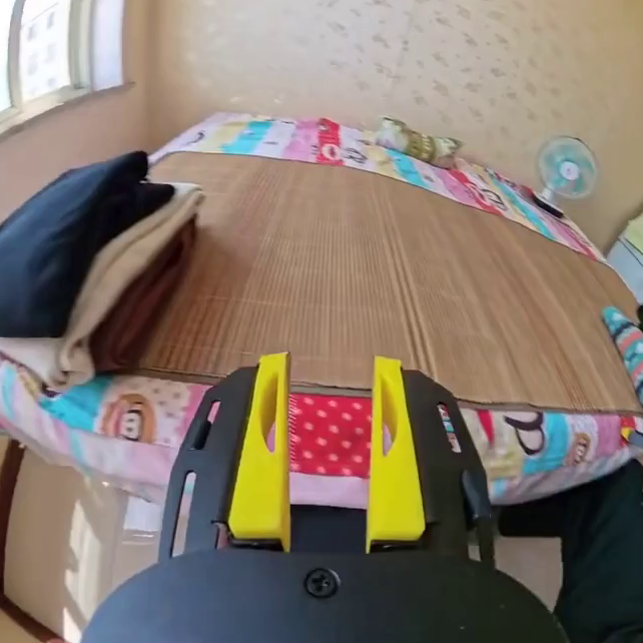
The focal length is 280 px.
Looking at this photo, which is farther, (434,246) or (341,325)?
(434,246)

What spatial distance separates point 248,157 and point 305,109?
88.0 cm

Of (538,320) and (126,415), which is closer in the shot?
(126,415)

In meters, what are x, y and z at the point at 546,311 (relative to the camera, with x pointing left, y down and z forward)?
(-0.589, -0.046, 0.606)

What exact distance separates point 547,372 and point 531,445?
0.629 ft

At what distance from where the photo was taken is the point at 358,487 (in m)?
0.278

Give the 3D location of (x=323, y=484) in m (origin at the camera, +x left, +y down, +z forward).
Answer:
(-0.001, 0.179, 0.280)

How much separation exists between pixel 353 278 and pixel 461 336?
8.97 inches

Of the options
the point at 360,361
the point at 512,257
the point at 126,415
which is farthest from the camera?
the point at 512,257

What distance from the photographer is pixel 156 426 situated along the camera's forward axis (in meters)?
0.291

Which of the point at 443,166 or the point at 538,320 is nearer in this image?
the point at 538,320

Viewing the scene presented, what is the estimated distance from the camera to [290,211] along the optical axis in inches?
26.79

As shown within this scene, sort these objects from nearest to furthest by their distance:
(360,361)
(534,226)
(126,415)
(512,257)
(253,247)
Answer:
1. (126,415)
2. (360,361)
3. (253,247)
4. (512,257)
5. (534,226)

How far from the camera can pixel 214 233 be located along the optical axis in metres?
0.570

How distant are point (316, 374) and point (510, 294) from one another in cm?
54.8

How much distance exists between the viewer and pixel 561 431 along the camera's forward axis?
356 millimetres

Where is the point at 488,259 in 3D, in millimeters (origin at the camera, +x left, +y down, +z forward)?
(-465, -187, 713)

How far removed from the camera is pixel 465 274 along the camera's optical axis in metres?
0.627

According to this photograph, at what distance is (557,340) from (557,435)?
292 mm

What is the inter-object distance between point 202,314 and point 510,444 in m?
0.512

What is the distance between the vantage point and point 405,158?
1.257 metres

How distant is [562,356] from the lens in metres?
0.504

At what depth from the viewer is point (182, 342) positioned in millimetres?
382
